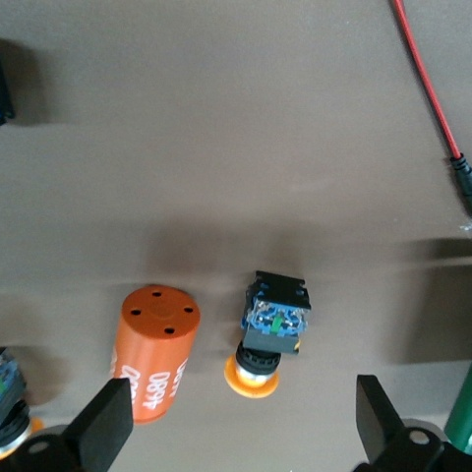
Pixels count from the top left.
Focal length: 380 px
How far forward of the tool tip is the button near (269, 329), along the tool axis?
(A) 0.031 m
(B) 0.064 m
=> B
